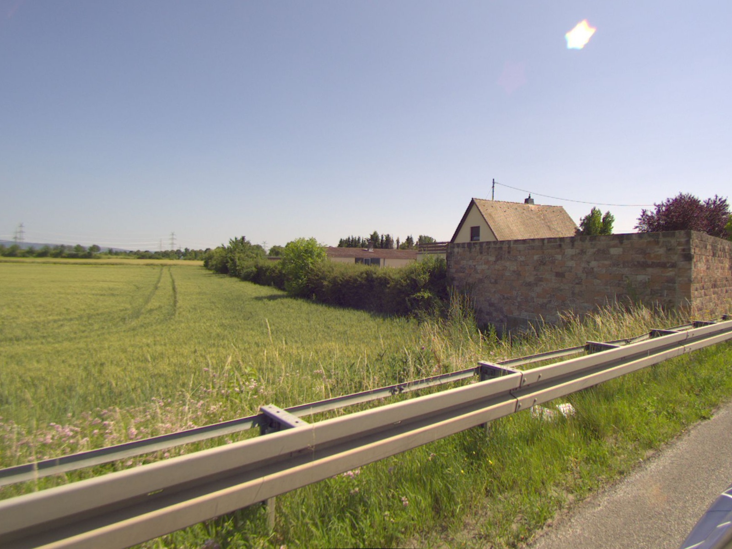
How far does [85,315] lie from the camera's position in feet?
66.9

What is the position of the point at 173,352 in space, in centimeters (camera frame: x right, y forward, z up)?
(-418, 992, -163)

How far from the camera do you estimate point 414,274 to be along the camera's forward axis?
57.5 feet

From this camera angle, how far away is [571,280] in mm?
12311

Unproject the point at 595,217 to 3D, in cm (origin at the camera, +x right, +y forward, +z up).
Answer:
(2043, 4010, 483)

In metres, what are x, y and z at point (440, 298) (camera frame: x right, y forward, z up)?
(2.89, 17.45, -0.91)

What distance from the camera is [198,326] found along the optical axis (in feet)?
49.5

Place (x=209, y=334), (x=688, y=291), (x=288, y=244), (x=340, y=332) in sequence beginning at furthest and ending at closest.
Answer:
(x=288, y=244), (x=340, y=332), (x=209, y=334), (x=688, y=291)

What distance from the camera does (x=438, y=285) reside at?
17.4m

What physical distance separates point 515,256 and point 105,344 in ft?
38.8

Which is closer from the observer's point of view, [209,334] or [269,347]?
[269,347]

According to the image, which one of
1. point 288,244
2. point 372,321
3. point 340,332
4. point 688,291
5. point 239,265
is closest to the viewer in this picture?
point 688,291

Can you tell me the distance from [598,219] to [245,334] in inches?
1435

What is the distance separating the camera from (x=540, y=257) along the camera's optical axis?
13321mm

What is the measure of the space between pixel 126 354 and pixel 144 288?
33468 mm

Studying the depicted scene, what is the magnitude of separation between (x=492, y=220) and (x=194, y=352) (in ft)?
104

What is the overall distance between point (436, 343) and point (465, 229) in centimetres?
3136

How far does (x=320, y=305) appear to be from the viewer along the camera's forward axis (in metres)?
23.7

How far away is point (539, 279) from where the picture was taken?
526 inches

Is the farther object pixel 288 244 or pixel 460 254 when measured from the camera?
pixel 288 244

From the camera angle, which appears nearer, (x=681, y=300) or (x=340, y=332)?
(x=681, y=300)

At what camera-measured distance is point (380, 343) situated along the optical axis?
41.5ft

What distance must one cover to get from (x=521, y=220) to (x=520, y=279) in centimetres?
2722
